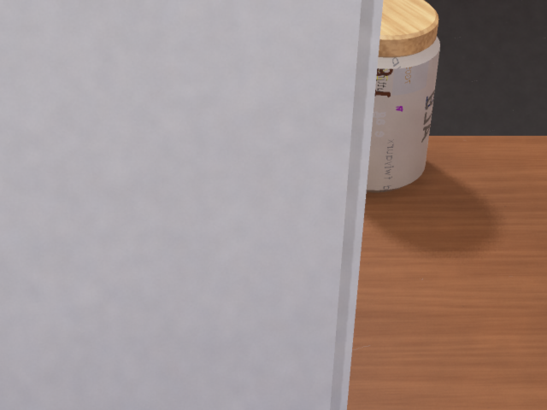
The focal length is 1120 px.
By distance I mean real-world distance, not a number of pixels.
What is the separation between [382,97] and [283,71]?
41.9cm

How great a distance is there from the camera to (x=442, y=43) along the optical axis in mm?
2831

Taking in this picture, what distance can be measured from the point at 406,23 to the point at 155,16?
437mm

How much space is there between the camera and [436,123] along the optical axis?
251.6 cm

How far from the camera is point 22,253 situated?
0.299 m

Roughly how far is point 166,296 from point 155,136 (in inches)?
2.07

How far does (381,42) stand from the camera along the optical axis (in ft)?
2.192

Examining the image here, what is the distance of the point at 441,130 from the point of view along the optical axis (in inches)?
98.16

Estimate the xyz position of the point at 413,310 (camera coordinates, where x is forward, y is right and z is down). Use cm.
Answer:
(64.1, 8.0, 6.0)

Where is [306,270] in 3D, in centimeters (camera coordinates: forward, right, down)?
(31.1, 0.9, 1.8)

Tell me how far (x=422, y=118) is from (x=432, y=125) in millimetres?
1820

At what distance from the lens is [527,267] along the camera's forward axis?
2.216 feet

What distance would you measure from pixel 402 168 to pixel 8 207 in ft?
1.507

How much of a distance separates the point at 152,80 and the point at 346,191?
0.199 ft

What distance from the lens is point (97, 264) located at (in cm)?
30.3

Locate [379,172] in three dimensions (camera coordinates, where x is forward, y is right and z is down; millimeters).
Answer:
(719, 68, -21)

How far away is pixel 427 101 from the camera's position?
0.706 meters

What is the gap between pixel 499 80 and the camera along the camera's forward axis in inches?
105.67
